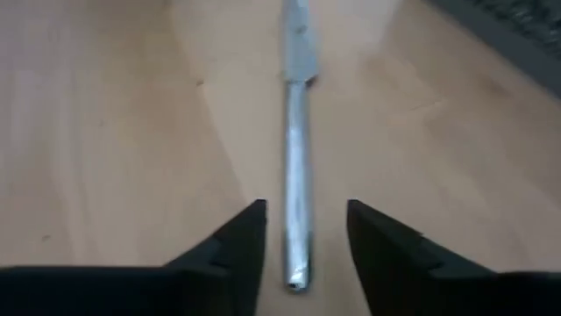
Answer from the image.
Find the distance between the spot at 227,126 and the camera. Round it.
Around 6 inches.

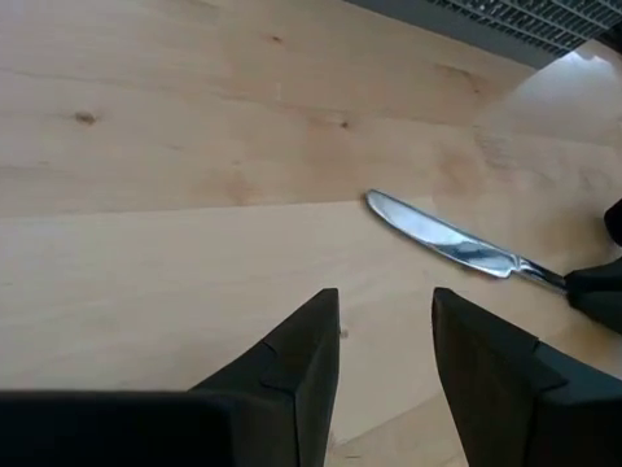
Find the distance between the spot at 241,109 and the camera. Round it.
Around 7 inches.

